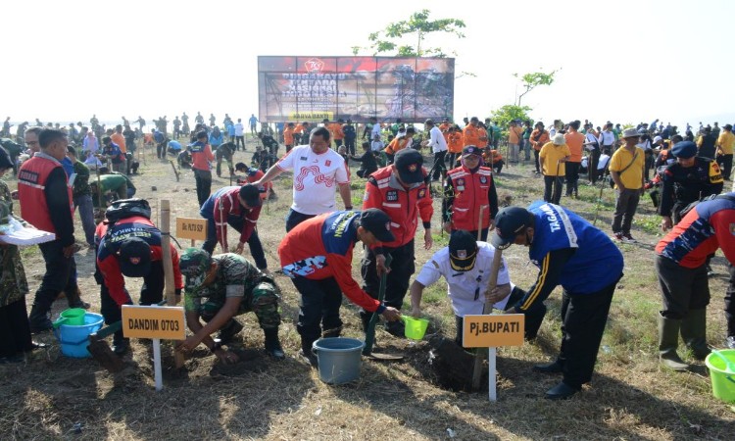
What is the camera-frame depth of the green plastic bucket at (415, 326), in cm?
448.8
